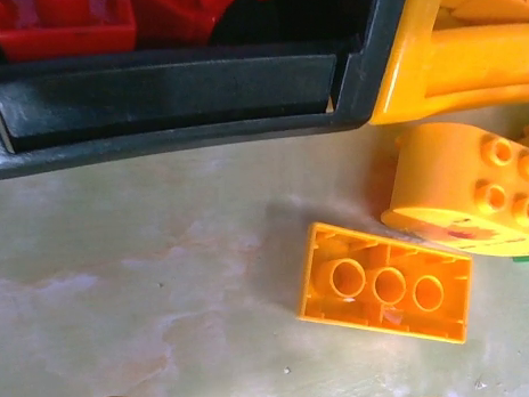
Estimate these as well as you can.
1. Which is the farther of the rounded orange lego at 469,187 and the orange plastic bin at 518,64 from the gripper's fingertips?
the orange plastic bin
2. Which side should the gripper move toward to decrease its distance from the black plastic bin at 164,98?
left
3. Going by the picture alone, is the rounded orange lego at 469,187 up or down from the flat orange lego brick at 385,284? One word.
up
